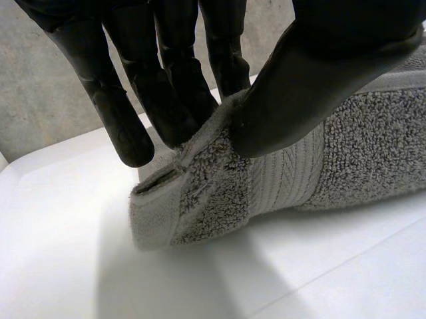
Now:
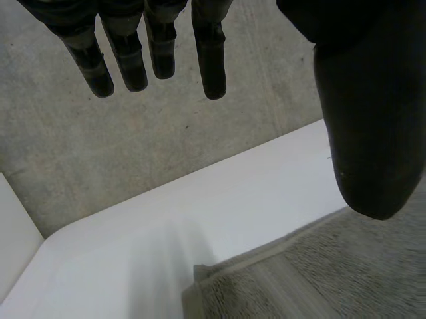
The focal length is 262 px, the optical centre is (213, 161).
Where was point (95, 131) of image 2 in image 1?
[58, 56]
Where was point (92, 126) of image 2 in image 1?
[55, 51]
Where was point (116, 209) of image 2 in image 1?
[82, 137]
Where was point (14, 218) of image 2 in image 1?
out of view
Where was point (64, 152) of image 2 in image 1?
[26, 76]
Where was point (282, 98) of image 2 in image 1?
[249, 39]
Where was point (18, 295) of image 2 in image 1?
out of view
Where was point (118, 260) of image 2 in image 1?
[81, 170]
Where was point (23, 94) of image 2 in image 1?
out of view
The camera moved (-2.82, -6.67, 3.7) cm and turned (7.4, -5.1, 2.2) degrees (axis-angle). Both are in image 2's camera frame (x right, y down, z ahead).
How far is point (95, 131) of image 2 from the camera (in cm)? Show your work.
Same point in image 1: (58, 56)
Lens distortion: small
Without the rotation = (58, 56) rotated by (-7.4, 5.1, -2.2) degrees = (90, 102)
Shift in y = 102 - 131 = -29 px
Pixels from centre = 102 - 161 = -59 px
Depth = (focal length × move down - pixels from centre × move ahead) / shift = (262 × (-6.67) - (-59) × 3.7) / (-29) = (-1747.54 - (-218.3)) / (-29) = -1529.24 / (-29) = 52.7 cm
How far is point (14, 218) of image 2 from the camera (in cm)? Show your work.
Same point in image 1: out of view, so can't triangulate
Estimated depth ≈ 46.6 cm
